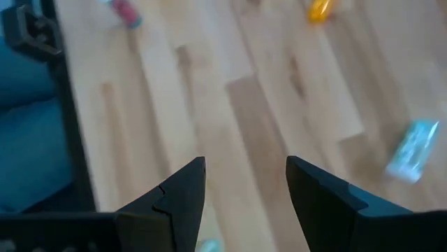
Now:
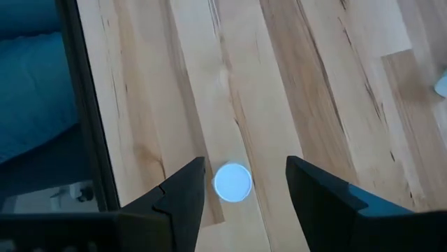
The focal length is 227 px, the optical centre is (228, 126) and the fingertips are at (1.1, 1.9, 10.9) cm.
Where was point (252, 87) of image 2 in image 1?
[223, 172]
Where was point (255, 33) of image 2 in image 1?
[224, 124]
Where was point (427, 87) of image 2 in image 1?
[380, 167]
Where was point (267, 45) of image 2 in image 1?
[236, 134]
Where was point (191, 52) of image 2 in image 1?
[171, 142]
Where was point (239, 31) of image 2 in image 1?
[211, 122]
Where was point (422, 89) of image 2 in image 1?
[376, 169]
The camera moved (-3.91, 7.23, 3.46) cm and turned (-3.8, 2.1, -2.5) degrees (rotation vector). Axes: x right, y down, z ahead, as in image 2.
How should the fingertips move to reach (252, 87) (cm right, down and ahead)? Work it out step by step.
Same point in image 1: (223, 172)
Lens distortion: small
Without the rotation = (223, 172) rotated by (3.8, -2.1, 2.5) degrees = (213, 156)
Disparity in y = 156 - 87 = 69 px
Pixels from centre = 156 - 126 = 30 px
Depth = (focal length * move down - pixels from centre * move ahead) / disparity = (227 * 7.23 - 30 * 3.46) / 69 = (1641.21 - 103.8) / 69 = 1537.41 / 69 = 22.3 cm
Right of the camera = (x - centre x) * depth / focal length = (252 - 228) * 22.3 / 227 = 2.4 cm
Down from the camera = (y - centre y) * depth / focal length = (87 - 126) * 22.3 / 227 = -3.8 cm
Offset = (right, down, depth) - fingertips = (2.4, -3.8, 22.3) - (1.1, 1.9, 10.9) = (1.3, -5.7, 11.4) cm
Would closing now pinch that exact spot? no
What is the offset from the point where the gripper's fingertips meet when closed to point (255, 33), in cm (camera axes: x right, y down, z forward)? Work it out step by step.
Same point in image 1: (224, 124)
Lens distortion: small
Without the rotation = (224, 124) rotated by (3.8, -2.1, 2.5) degrees = (216, 109)
Disparity in y = 109 - 33 = 76 px
Pixels from centre = 109 - 126 = -17 px
Depth = (focal length * move down - pixels from centre * move ahead) / disparity = (227 * 7.23 - (-17) * 3.46) / 76 = (1641.21 - (-58.82)) / 76 = 1700.03 / 76 = 22.4 cm
Right of the camera = (x - centre x) * depth / focal length = (255 - 228) * 22.4 / 227 = 2.7 cm
Down from the camera = (y - centre y) * depth / focal length = (33 - 126) * 22.4 / 227 = -9.2 cm
Offset = (right, down, depth) - fingertips = (2.7, -9.2, 22.4) - (1.1, 1.9, 10.9) = (1.6, -11.1, 11.5) cm
Would closing now pinch that exact spot? no
